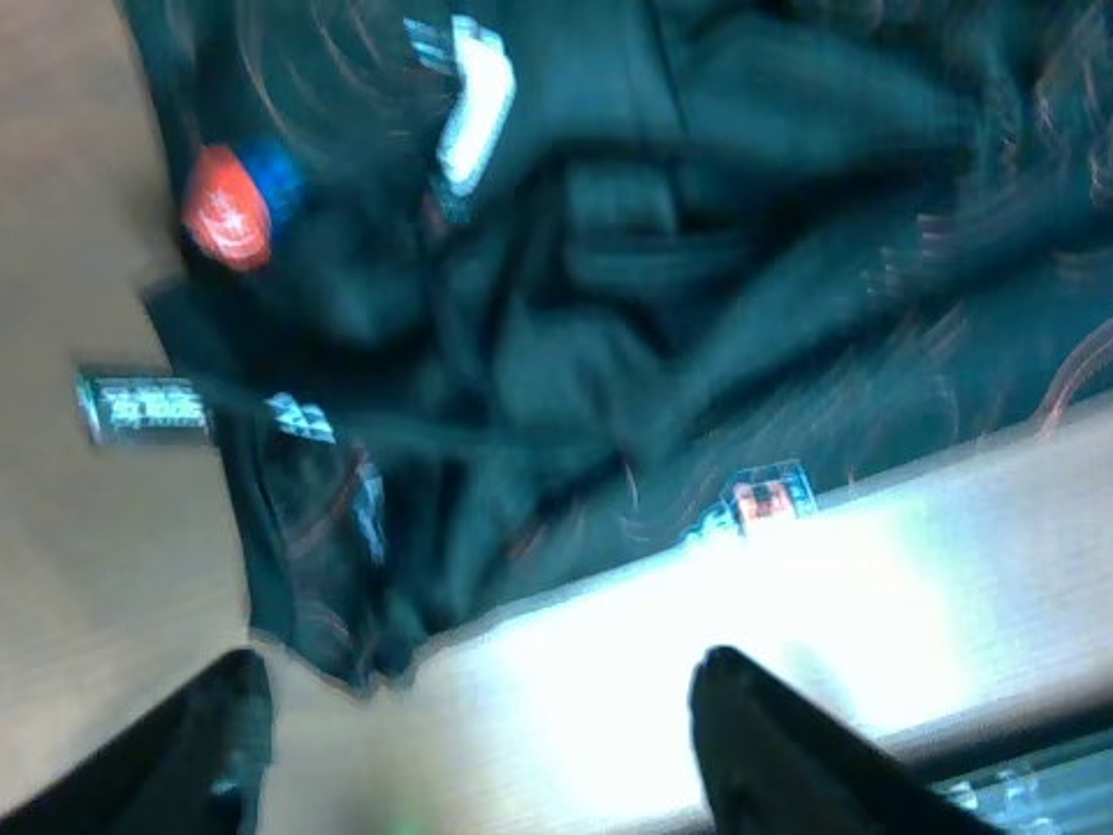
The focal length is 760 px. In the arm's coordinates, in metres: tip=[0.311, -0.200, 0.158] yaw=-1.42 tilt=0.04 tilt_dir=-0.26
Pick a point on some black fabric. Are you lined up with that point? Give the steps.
Black fabric: at (831, 244)
Where the gripper would land: (473, 332)
Error right in the picture: about 0.108 m
Error up in the picture: about 0.027 m
Picture right, in the arm's axes = (cos(yaw), sin(yaw)) = (cos(-1.42), sin(-1.42)) = (0.150, -0.989)
Picture up, in the arm's axes = (-sin(yaw), cos(yaw)) = (0.989, 0.150)
Move = error right * picture right + error up * picture up = 0.108 * (0.150, -0.989) + 0.027 * (0.989, 0.150) = (0.043, -0.103) m
Target = tip + move = (0.311, -0.200) + (0.043, -0.103) = (0.354, -0.303) m
Length of the move = sqrt(0.043^2 + (-0.103)^2) = 0.112 m
Lined up (within 0.02 m)? 0.112 >= 0.02, so no
